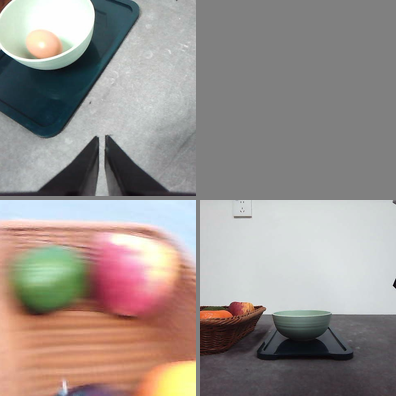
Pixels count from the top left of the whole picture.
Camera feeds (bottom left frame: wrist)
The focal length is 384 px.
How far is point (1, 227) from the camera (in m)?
0.371
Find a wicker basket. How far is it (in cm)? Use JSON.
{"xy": [4, 364], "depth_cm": 23.6}
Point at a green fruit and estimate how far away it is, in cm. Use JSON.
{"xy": [47, 277], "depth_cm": 32.3}
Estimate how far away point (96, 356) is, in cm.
32.4
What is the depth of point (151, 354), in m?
0.335
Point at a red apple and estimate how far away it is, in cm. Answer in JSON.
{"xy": [130, 271], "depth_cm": 32.5}
